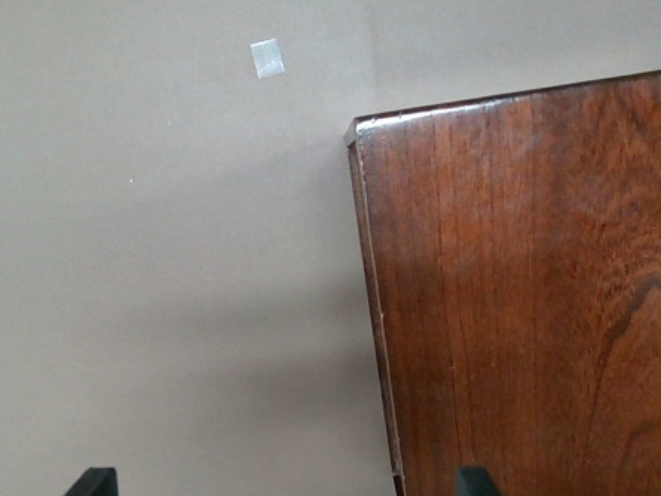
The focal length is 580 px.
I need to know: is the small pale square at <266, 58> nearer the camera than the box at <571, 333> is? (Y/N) N.
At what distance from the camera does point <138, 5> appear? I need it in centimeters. 49.9 centimeters.
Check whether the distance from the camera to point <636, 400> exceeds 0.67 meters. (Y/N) N.
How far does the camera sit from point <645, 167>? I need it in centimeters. 32.2 centimeters.
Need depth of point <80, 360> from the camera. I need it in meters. 0.542 meters.
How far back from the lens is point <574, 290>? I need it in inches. 13.0 inches.
